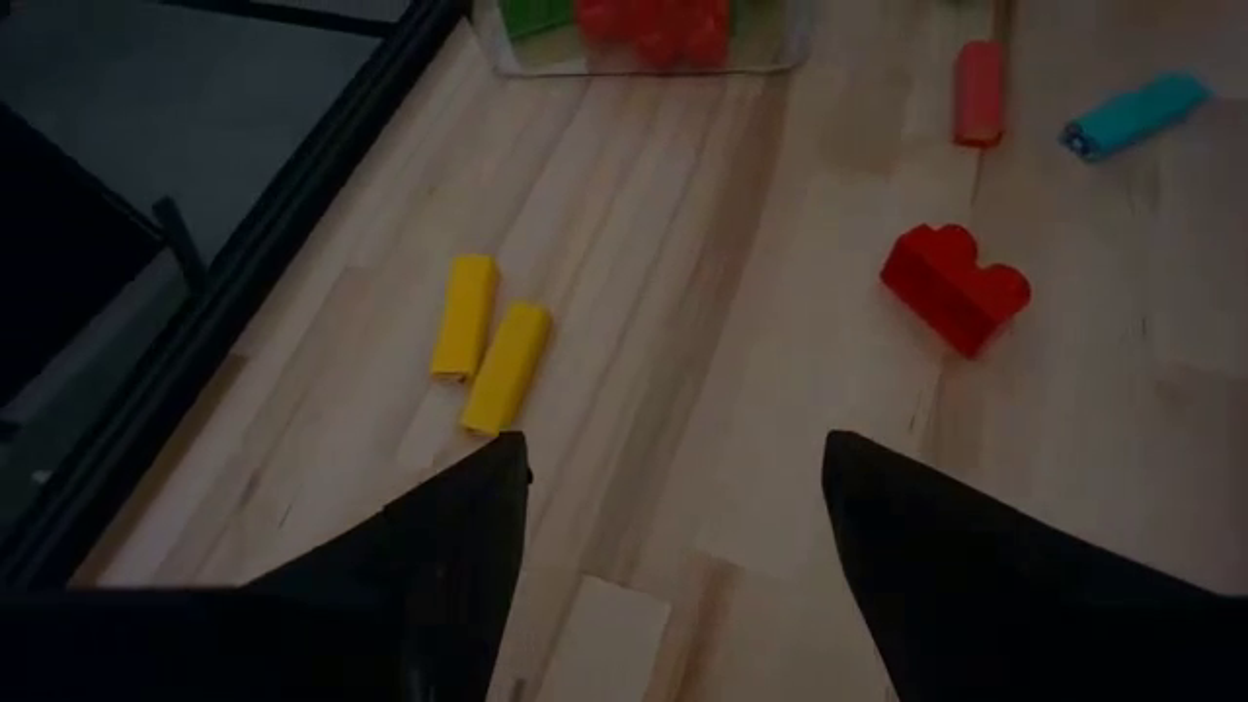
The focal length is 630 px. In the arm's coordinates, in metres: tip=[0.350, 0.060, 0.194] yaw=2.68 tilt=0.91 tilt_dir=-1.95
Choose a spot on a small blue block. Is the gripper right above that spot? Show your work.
Small blue block: pixel (1151, 108)
Where the gripper would land: (701, 632)
Offset right in the picture: about 0.272 m
Offset up in the picture: about 0.265 m
Picture right, in the arm's axes = (cos(yaw), sin(yaw)) = (cos(2.68), sin(2.68)) = (-0.895, 0.445)
Picture up, in the arm's axes = (-sin(yaw), cos(yaw)) = (-0.445, -0.895)
Move = offset right * picture right + offset up * picture up = 0.272 * (-0.895, 0.445) + 0.265 * (-0.445, -0.895) = (-0.361, -0.116) m
Goal = tip + move = (0.350, 0.060) + (-0.361, -0.116) = (-0.011, -0.056) m
Length of the move = sqrt((-0.361)^2 + (-0.116)^2) = 0.379 m
Lined up (within 0.02 m)? 0.379 >= 0.02, so no
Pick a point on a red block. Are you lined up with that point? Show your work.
Red block: pixel (968, 299)
Where the gripper would land: (701, 632)
Offset right in the picture: about 0.135 m
Offset up in the picture: about 0.137 m
Picture right, in the arm's axes = (cos(yaw), sin(yaw)) = (cos(2.68), sin(2.68)) = (-0.895, 0.445)
Picture up, in the arm's axes = (-sin(yaw), cos(yaw)) = (-0.445, -0.895)
Move = offset right * picture right + offset up * picture up = 0.135 * (-0.895, 0.445) + 0.137 * (-0.445, -0.895) = (-0.182, -0.063) m
Goal = tip + move = (0.350, 0.060) + (-0.182, -0.063) = (0.168, -0.003) m
Length of the move = sqrt((-0.182)^2 + (-0.063)^2) = 0.193 m
Lined up (within 0.02 m)? 0.193 >= 0.02, so no
